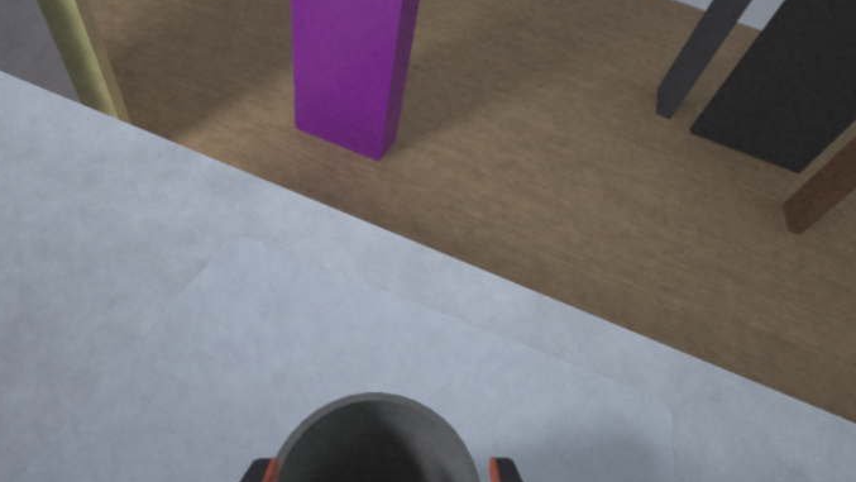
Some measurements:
Relative to the end effector, the point at (30, 404) falls on the left.
For the fingertips to be even with the point at (30, 404), the arm must advance 7.9 cm.
The Euclidean distance from the gripper fingertips to the point at (57, 114) is 37.6 cm.
